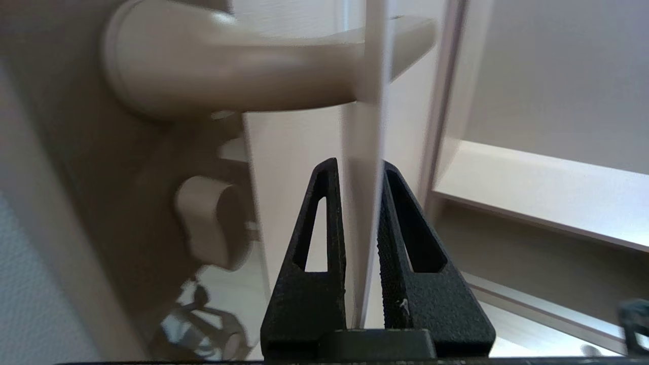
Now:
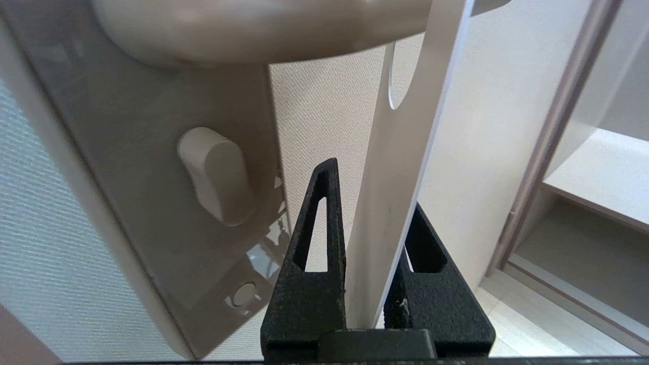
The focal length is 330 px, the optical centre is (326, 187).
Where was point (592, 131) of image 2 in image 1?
[459, 143]
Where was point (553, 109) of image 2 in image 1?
[431, 128]
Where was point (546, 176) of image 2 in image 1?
[434, 185]
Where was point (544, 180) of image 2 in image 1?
[434, 189]
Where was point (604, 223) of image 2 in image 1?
[482, 217]
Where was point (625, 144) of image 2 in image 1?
[483, 151]
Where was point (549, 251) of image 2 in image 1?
[448, 249]
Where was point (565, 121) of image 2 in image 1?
[441, 137]
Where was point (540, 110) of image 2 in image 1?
[423, 130]
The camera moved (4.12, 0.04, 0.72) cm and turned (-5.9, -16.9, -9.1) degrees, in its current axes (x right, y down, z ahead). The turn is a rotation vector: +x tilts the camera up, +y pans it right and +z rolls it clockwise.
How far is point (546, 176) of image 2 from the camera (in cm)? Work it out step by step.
Match in image 1: (434, 185)
Lens distortion: small
With the camera's turn undone = (434, 185) rotated by (5.9, 16.9, 9.1) degrees = (559, 176)
Shift in x = 559 - 546 = 13 px
Pixels from centre = 559 - 326 = 233 px
Depth = (focal length * move right - pixels from centre * move ahead) / shift = (330 * 4.12 - 233 * 0.72) / 13 = (1359.6 - 167.76) / 13 = 1191.84 / 13 = 91.7 cm
